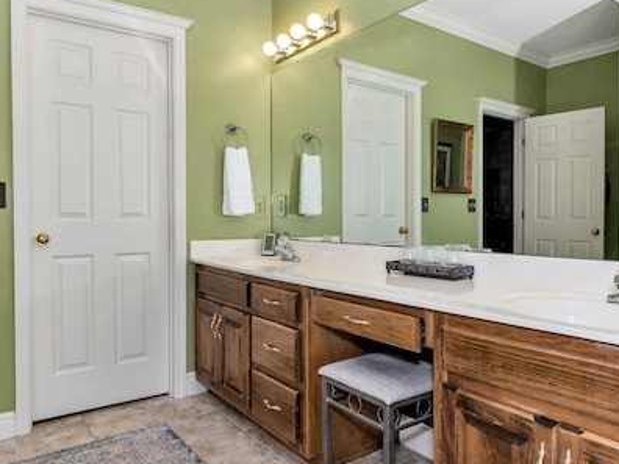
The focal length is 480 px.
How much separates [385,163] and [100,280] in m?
1.61

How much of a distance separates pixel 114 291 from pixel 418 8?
6.82 ft

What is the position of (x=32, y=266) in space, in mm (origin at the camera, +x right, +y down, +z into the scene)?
(-1360, 170, 2368)

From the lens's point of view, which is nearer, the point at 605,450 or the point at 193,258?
the point at 605,450

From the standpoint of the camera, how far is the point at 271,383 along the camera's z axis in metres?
2.04

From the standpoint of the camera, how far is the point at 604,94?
1.54m

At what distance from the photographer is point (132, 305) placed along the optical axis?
2.68 meters

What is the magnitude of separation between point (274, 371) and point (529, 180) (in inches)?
49.3

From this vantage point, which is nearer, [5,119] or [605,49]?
[605,49]

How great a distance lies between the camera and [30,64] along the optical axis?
7.70 feet

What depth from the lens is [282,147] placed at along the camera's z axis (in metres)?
3.01

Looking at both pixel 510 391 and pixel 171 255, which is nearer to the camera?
pixel 510 391

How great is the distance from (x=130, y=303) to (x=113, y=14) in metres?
1.54

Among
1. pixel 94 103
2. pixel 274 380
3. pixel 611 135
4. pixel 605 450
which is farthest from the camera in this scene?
pixel 94 103

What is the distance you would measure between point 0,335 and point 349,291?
1.73m

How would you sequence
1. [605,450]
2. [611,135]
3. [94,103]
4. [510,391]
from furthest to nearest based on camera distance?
[94,103]
[611,135]
[510,391]
[605,450]

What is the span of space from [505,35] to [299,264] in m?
1.37

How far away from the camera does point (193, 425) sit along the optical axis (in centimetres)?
238

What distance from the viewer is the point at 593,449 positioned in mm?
1001

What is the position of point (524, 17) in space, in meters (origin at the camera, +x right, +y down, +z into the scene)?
(0.79, -0.78, 1.77)

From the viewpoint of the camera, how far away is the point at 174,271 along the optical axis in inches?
108

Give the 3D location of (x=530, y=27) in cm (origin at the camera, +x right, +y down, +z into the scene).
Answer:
(80, -74, 175)

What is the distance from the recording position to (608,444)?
98cm
